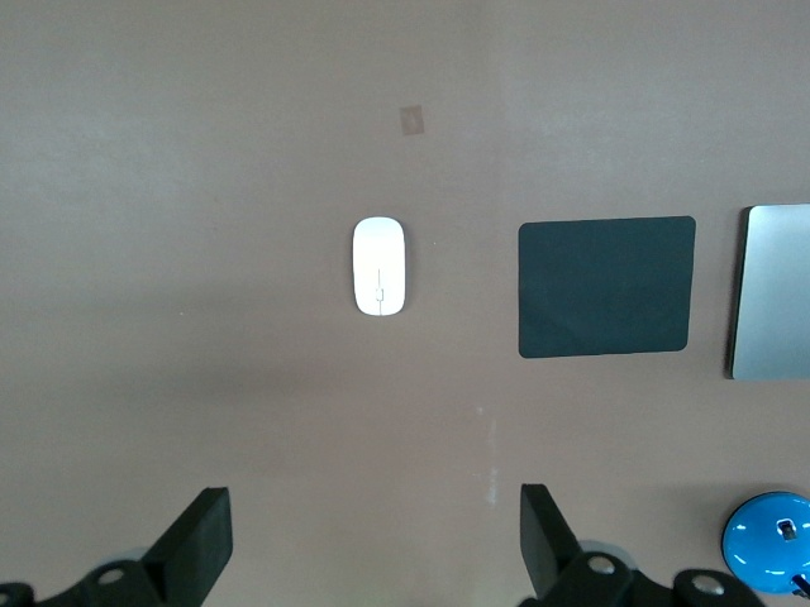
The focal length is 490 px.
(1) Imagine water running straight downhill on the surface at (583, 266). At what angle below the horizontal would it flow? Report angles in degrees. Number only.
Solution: 0
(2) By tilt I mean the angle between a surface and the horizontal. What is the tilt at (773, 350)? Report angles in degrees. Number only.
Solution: 1
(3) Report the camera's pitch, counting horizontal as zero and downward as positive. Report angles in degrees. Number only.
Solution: 78
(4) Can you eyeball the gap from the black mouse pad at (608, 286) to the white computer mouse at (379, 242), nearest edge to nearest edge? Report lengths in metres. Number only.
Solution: 0.132
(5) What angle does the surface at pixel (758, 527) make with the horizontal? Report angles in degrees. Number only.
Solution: 10
